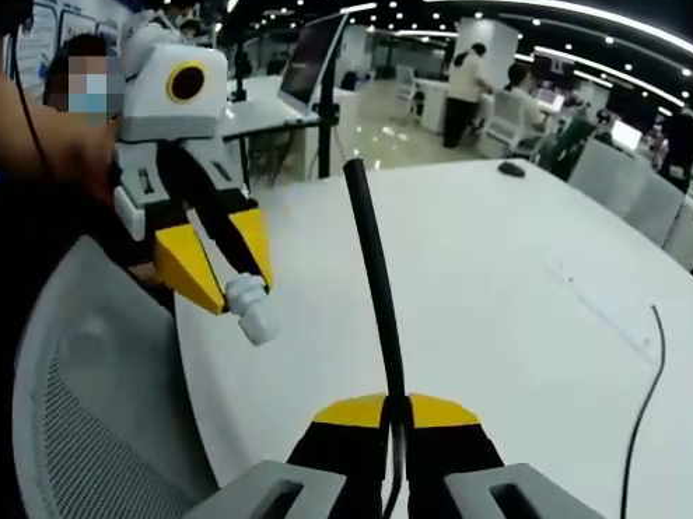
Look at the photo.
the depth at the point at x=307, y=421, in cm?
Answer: 25.8
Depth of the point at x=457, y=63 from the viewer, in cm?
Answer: 279.2
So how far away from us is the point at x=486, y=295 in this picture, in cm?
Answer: 40.2
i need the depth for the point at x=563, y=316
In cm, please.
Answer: 36.4
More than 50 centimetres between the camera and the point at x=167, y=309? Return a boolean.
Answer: False
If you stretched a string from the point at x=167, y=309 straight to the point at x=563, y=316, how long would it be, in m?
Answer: 0.586
